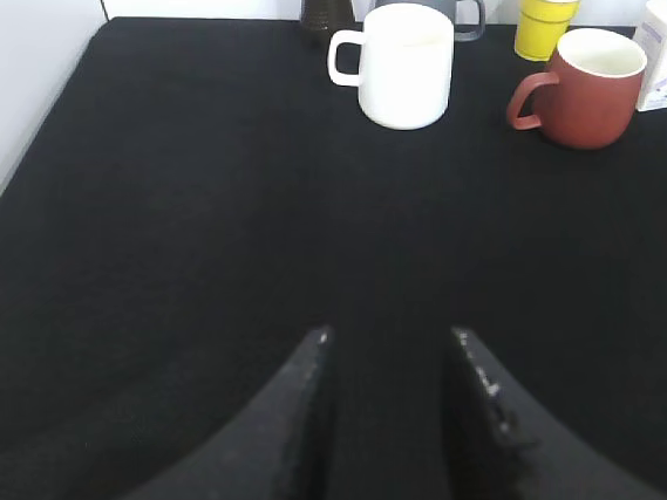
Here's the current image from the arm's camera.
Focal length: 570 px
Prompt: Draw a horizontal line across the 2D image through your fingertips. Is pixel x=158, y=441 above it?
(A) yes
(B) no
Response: (B) no

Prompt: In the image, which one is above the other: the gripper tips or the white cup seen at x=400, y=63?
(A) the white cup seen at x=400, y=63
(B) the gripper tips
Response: (A) the white cup seen at x=400, y=63

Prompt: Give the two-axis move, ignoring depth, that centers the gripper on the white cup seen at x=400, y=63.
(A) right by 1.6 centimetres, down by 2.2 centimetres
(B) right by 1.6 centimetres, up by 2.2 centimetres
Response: (B) right by 1.6 centimetres, up by 2.2 centimetres

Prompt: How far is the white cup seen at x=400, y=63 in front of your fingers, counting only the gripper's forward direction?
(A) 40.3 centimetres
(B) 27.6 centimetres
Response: (A) 40.3 centimetres

